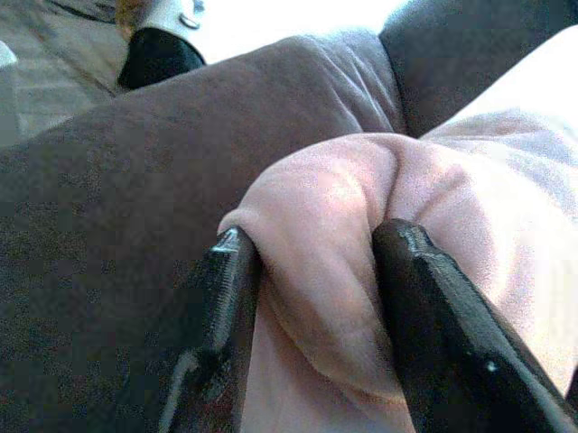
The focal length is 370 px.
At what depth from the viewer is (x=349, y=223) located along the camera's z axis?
8.9 cm

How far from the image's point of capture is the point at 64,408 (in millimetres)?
186

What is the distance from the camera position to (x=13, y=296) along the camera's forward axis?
0.185m

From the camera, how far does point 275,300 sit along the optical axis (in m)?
0.088

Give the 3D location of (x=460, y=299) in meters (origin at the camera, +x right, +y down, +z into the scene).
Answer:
(0.029, 0.015, 0.063)

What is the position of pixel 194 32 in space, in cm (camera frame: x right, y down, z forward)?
(-21.9, -40.6, 79.9)

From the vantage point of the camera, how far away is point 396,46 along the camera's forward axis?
487 millimetres

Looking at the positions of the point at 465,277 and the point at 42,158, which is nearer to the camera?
the point at 465,277

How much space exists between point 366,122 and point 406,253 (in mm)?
379

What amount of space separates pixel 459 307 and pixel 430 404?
1.9 cm

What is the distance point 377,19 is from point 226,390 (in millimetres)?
560

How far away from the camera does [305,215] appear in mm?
86

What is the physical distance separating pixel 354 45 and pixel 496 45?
0.553 feet

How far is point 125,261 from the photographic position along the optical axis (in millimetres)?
216

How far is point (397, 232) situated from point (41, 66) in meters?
1.037

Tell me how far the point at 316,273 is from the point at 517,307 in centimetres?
5.0

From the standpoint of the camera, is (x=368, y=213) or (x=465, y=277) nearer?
(x=465, y=277)

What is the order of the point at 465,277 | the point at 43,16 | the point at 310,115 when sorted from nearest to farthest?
the point at 465,277, the point at 310,115, the point at 43,16

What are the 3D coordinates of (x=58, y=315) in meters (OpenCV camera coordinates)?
(-0.125, 0.054, 0.191)

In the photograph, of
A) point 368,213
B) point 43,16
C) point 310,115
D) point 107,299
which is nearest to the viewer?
point 368,213

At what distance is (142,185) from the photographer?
9.30 inches

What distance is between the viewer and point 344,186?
9.6cm

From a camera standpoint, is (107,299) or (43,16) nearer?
(107,299)
